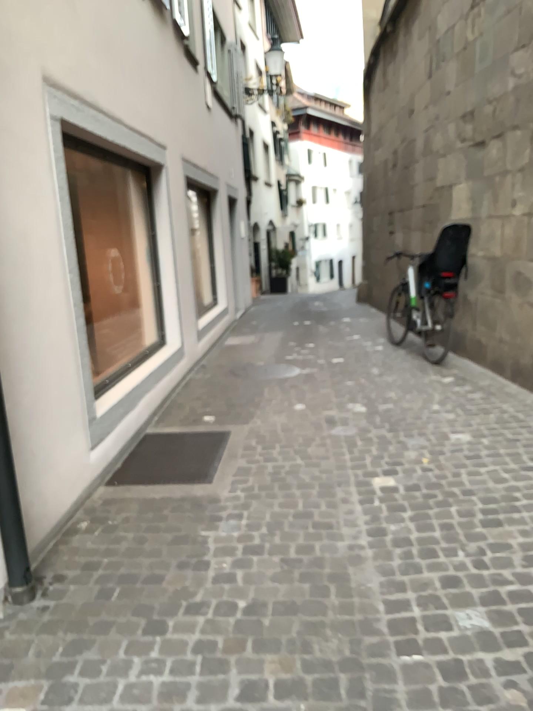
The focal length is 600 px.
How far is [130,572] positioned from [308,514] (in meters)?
0.92

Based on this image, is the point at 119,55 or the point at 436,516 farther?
the point at 119,55

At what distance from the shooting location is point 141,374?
4.79m

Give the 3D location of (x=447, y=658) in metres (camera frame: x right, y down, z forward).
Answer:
(0.59, 1.01, 1.98)

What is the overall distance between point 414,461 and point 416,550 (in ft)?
3.24

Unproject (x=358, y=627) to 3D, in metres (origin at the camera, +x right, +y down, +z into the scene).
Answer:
(0.33, 0.99, 2.16)

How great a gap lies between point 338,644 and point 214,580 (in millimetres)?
629

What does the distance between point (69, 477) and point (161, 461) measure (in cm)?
84

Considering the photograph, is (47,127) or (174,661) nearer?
(174,661)

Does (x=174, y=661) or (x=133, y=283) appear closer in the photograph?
(x=174, y=661)

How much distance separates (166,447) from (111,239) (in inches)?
62.5

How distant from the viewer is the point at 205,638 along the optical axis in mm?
2133

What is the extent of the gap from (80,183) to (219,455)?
1.97m

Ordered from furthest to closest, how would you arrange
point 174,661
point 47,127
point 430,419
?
point 430,419
point 47,127
point 174,661

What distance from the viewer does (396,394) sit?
492cm

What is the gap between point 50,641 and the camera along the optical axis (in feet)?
7.09

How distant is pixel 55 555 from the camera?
2738 mm

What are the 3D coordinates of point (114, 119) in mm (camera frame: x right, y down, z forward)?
(-1083, -1648, 4215)

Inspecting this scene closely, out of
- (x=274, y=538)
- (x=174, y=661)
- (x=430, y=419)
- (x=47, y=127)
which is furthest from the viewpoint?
(x=430, y=419)

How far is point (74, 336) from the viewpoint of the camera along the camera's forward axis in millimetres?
3266

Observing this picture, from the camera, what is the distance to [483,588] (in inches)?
90.7

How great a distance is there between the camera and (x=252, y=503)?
3.19 m

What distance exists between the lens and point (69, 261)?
327cm
